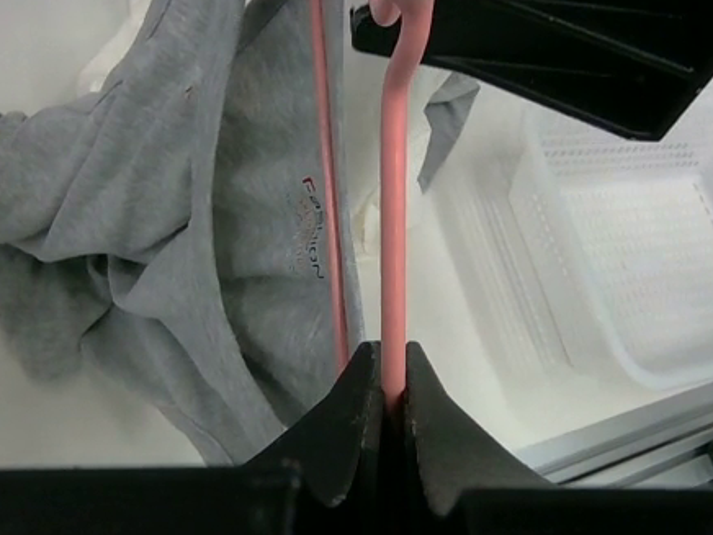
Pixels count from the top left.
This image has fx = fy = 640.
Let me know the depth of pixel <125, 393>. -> 451 millimetres
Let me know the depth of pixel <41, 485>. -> 35 millimetres
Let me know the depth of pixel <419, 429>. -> 91 millimetres
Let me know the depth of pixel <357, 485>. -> 71 millimetres
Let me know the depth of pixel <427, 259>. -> 571 millimetres
